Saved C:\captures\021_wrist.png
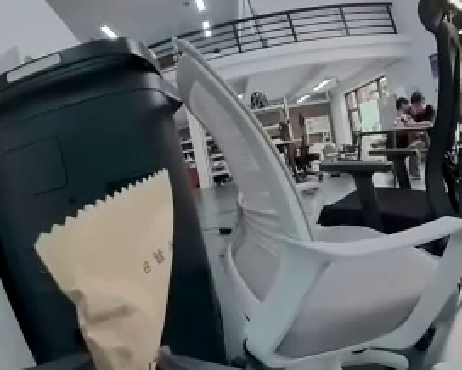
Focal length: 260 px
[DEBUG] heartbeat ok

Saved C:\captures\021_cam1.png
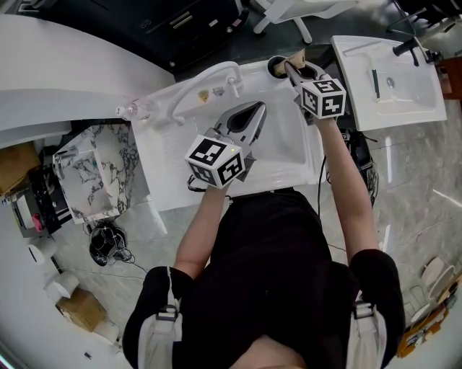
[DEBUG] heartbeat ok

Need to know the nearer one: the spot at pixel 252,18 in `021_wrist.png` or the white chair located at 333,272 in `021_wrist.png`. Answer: white chair located at 333,272 in `021_wrist.png`
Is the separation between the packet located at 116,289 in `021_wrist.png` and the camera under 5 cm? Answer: No
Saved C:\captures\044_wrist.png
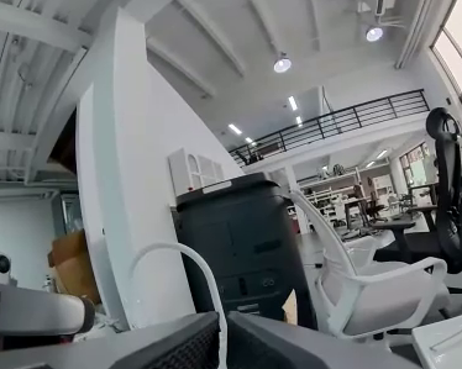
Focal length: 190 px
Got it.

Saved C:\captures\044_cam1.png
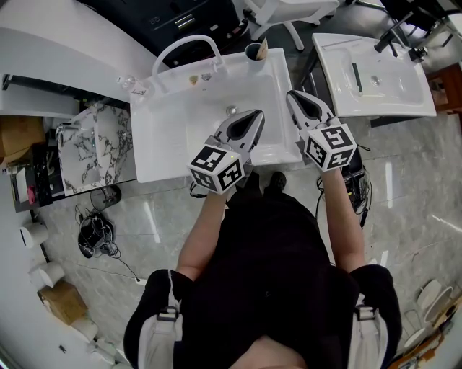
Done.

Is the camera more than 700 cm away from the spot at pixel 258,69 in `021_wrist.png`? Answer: No
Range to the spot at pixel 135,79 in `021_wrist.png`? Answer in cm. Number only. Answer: 54.0
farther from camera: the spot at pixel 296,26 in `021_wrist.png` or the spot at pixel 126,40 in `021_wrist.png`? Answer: spot at pixel 296,26 in `021_wrist.png`
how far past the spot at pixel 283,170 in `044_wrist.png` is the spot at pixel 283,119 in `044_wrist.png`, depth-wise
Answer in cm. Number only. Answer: 81.1
